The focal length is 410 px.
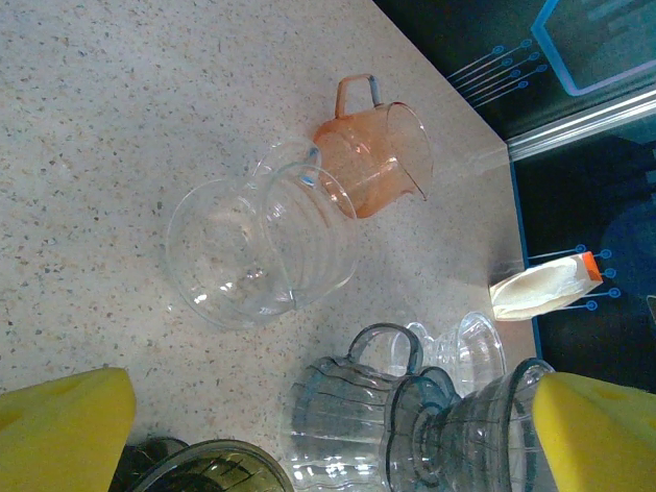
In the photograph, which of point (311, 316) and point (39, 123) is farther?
point (311, 316)

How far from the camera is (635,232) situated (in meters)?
0.722

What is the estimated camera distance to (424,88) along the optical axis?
2.068ft

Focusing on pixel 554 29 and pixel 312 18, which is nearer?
pixel 312 18

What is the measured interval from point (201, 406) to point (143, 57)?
0.244 metres

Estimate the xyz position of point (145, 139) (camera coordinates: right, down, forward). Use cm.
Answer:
(-12.4, -7.2, 27.3)

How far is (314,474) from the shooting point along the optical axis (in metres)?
0.265

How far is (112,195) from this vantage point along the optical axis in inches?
9.79

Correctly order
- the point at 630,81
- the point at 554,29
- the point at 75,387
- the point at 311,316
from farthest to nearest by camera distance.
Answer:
the point at 630,81
the point at 554,29
the point at 311,316
the point at 75,387

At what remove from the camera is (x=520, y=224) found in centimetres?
84.7

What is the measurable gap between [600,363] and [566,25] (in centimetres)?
56.5

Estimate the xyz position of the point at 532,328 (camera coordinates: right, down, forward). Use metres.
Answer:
(0.377, 0.153, 0.745)

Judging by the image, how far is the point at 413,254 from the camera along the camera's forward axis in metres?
0.494

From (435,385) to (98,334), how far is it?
212 mm

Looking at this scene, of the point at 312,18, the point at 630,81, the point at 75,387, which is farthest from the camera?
the point at 630,81

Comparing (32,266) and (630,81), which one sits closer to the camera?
(32,266)

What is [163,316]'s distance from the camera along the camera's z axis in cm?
25.6

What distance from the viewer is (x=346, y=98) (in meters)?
0.463

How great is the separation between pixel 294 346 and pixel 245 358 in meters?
0.048

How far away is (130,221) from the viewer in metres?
0.254

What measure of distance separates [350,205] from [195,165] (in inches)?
6.26

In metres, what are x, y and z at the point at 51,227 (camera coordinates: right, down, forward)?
(-0.152, -0.010, 0.221)

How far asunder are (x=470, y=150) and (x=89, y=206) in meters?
0.636
